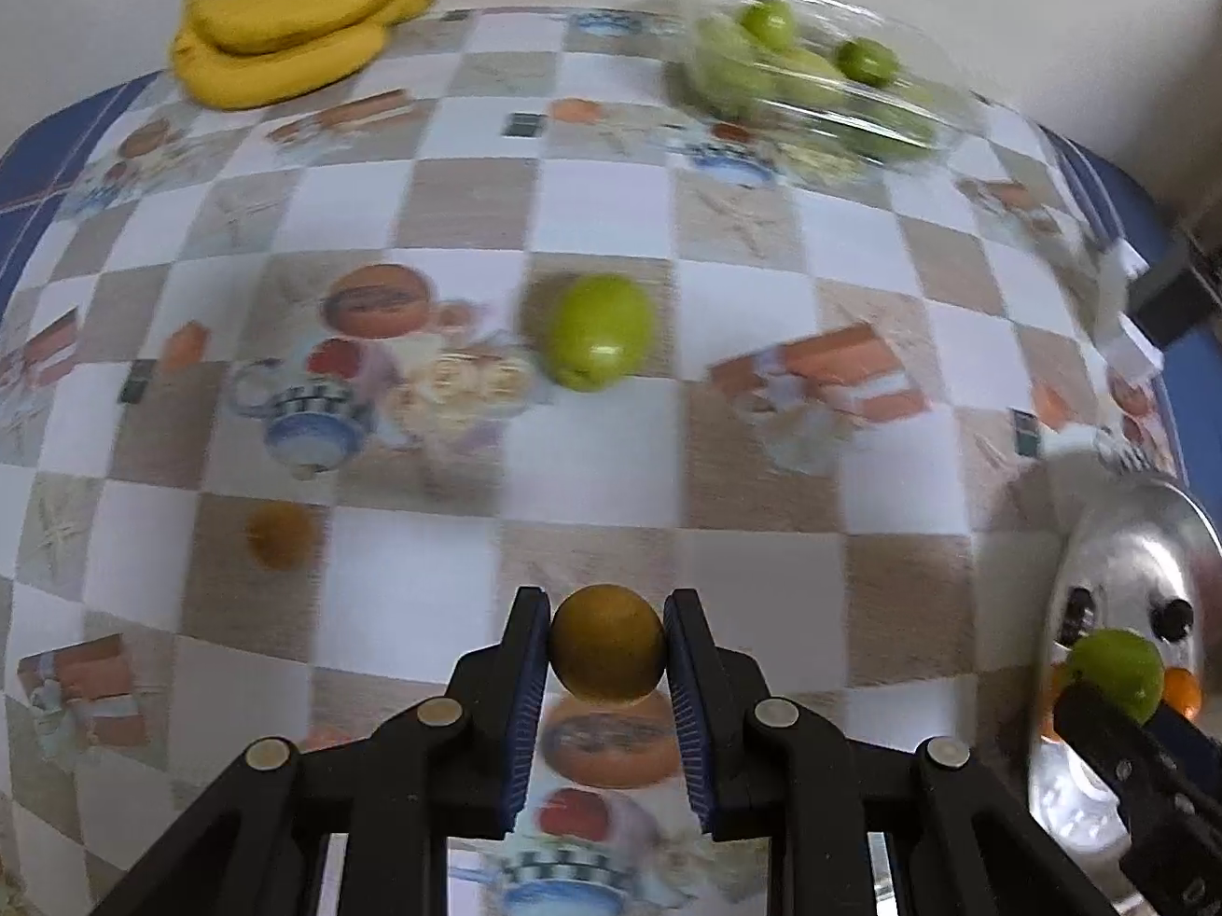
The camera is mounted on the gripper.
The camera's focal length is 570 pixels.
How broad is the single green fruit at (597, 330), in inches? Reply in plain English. It's about 1.6 inches across.
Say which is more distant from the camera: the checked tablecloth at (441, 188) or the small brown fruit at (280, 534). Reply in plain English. My answer is the checked tablecloth.
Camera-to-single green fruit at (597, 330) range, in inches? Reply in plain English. 7.8 inches, roughly.
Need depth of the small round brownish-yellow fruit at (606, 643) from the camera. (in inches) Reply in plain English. It's 4.0 inches away.
